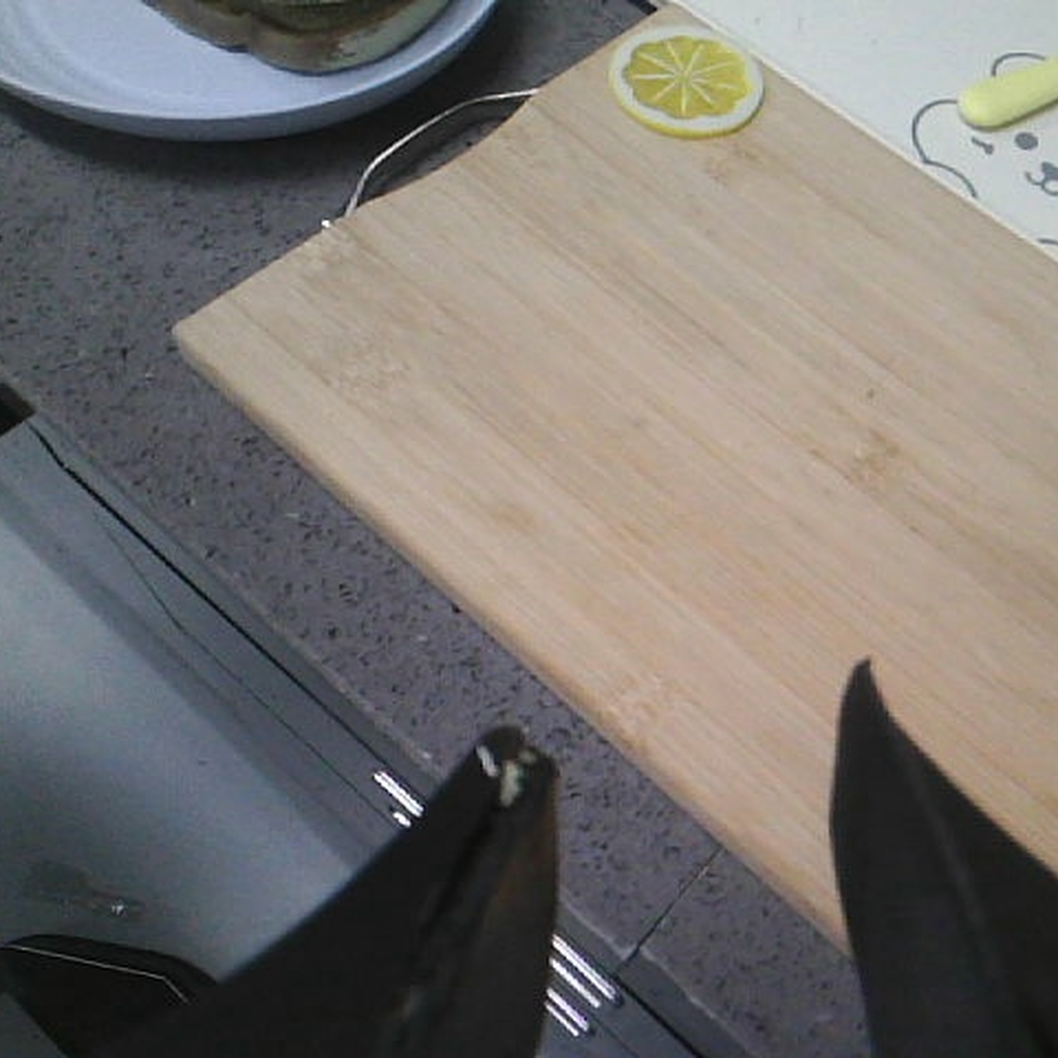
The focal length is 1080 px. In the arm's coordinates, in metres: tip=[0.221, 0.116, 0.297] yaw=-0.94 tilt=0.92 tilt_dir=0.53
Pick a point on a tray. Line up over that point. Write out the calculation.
Tray: at (882, 60)
Where the gripper would land: (604, 1013)
Offset right in the image: about 0.107 m
Offset up in the image: about 0.363 m
Image right, in the arm's axes = (cos(yaw), sin(yaw)) = (cos(-0.94), sin(-0.94)) = (0.590, -0.808)
Image up, in the arm's axes = (-sin(yaw), cos(yaw)) = (0.808, 0.590)
Move = offset right * image right + offset up * image up = 0.107 * (0.590, -0.808) + 0.363 * (0.808, 0.590) = (0.356, 0.128) m
Target = tip + move = (0.221, 0.116) + (0.356, 0.128) = (0.577, 0.244) m
Length of the move = sqrt(0.356^2 + 0.128^2) = 0.378 m
Lined up to begin with (within 0.02 m)? 0.378 >= 0.02, so no
